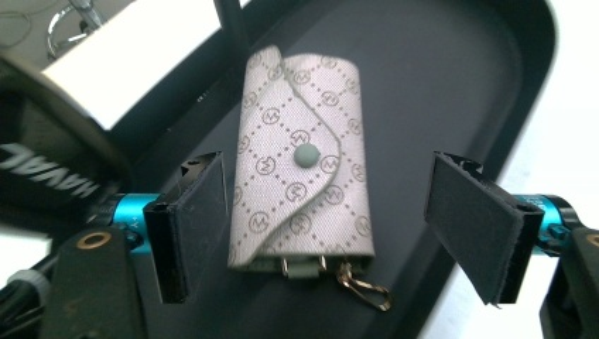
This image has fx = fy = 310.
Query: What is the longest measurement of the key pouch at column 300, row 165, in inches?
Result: 4.1in.
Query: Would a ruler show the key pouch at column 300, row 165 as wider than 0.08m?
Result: No.
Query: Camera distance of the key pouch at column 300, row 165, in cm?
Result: 12.3cm.
